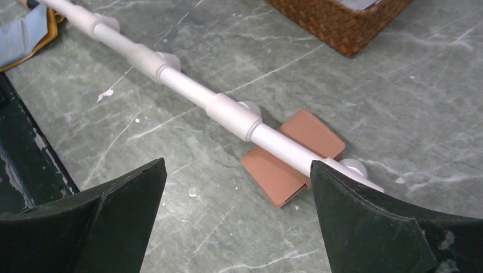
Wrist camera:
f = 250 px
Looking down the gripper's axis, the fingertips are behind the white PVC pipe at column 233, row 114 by 0.119 meters.
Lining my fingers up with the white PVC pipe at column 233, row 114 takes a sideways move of 0.009 meters left.
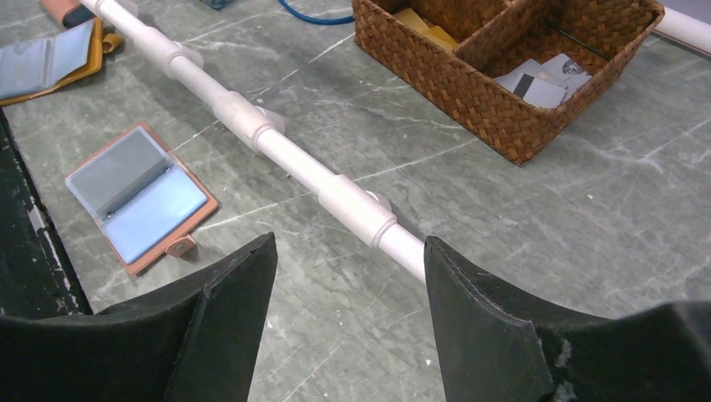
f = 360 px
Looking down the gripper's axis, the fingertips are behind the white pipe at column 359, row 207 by 0.104 meters.
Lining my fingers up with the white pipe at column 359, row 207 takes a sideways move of 0.003 meters right.
